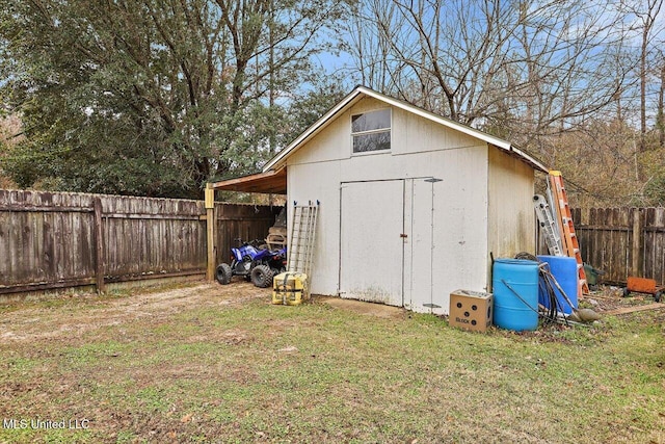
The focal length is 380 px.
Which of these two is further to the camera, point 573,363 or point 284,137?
point 284,137

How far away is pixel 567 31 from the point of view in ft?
31.2

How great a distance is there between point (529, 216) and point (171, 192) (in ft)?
32.8

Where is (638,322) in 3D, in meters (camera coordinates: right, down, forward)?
(4.25, 1.40, 5.30)

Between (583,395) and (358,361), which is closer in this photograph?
(583,395)

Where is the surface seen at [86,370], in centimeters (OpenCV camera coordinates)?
(-229, 139, 356)

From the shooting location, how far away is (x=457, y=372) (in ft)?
11.9

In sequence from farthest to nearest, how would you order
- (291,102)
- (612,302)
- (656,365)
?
(291,102), (612,302), (656,365)

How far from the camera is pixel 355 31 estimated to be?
12773 millimetres

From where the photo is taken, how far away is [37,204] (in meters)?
6.18

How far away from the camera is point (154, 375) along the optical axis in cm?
345

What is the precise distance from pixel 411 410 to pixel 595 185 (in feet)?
38.5

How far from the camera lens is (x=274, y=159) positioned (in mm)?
7605

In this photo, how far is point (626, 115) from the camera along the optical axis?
36.1 feet

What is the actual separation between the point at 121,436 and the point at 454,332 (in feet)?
12.6

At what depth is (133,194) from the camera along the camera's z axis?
11.2 m

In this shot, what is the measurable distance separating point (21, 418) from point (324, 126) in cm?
574

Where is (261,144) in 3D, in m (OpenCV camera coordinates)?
(-2.06, -2.25, 11.05)

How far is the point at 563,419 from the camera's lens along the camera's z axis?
2787mm

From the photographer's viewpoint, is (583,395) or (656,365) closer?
(583,395)

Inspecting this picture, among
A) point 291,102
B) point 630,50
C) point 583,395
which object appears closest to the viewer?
point 583,395

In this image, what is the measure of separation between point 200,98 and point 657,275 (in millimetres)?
11553

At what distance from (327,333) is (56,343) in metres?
3.12
